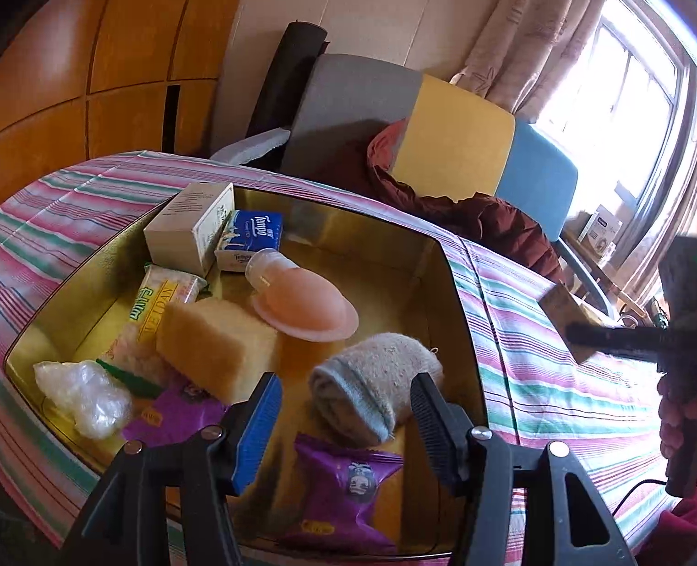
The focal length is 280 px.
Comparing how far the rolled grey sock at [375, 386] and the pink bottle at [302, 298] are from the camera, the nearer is the rolled grey sock.
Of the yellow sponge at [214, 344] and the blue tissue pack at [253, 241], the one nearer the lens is the yellow sponge.
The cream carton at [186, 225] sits 19 centimeters from the camera.
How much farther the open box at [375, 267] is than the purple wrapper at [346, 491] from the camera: 21 centimeters.
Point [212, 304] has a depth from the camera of 15 centimeters.
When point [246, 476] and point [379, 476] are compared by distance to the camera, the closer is point [246, 476].
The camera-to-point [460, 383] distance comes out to 16 centimeters.
